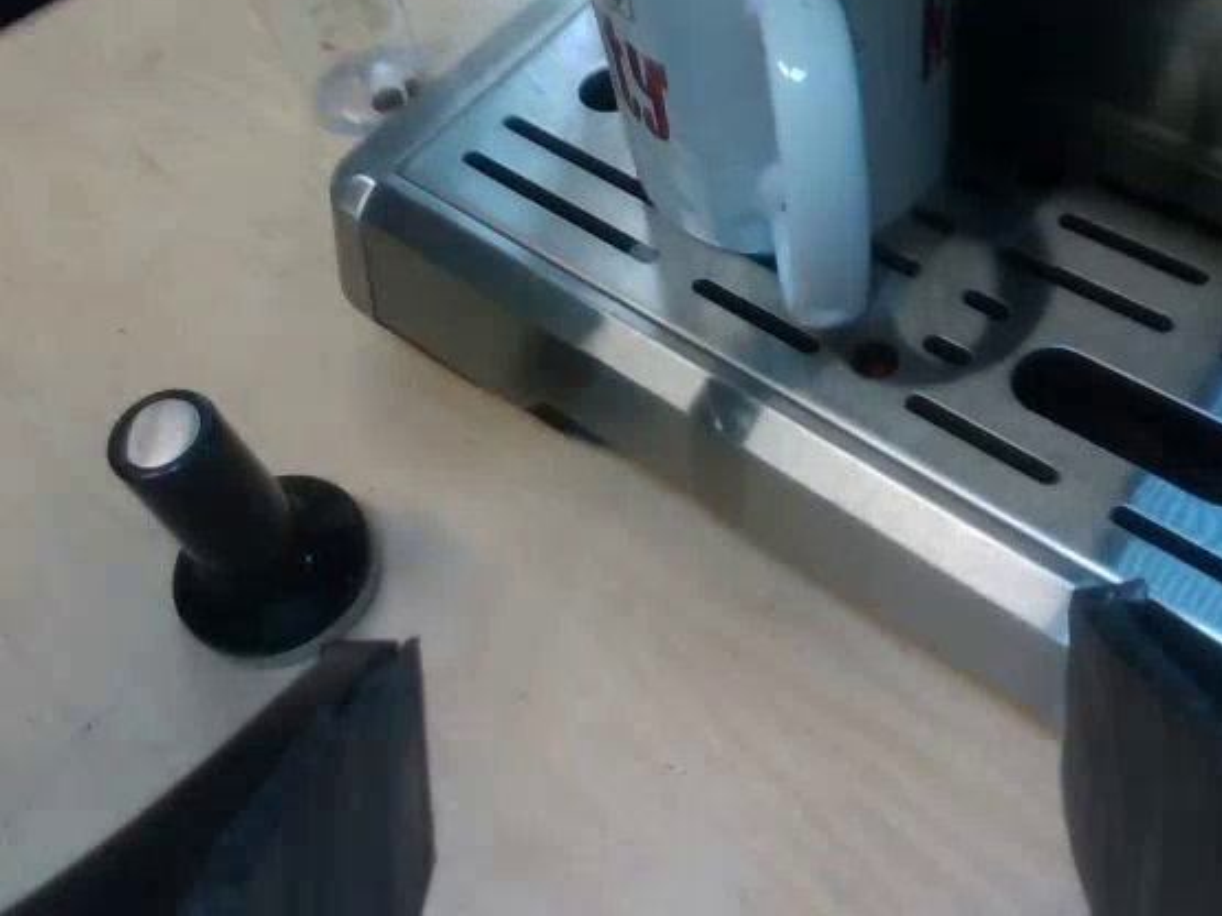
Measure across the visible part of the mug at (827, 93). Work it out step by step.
True size ≈ 7.5 cm
Opposite edges: (615, 93), (947, 93)
Apparent size = 947 - 615 = 332 px
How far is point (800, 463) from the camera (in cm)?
29.3
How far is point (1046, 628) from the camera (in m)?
0.266
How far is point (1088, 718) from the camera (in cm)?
11.0
